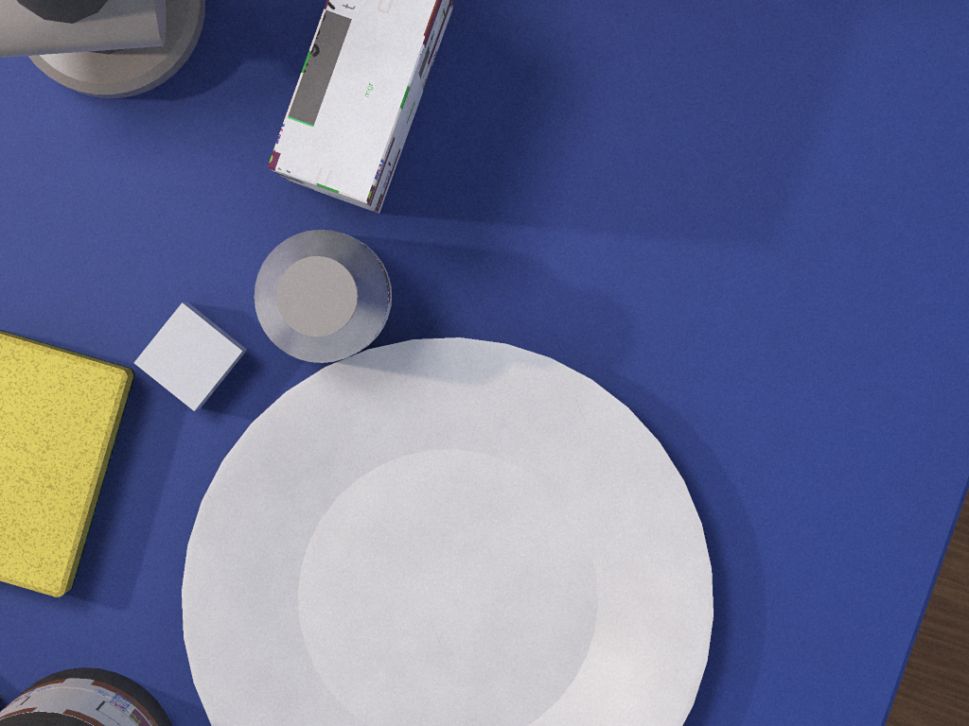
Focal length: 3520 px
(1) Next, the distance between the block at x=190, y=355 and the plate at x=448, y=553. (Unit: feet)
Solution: 0.4 ft
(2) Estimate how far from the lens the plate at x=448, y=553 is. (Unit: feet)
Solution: 4.7 ft
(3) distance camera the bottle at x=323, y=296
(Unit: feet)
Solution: 4.3 ft
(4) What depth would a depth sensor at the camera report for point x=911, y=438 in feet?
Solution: 4.7 ft
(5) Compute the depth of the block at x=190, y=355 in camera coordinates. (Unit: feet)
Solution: 4.6 ft
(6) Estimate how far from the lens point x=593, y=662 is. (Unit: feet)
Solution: 4.7 ft
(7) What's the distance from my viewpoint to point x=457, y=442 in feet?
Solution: 4.7 ft
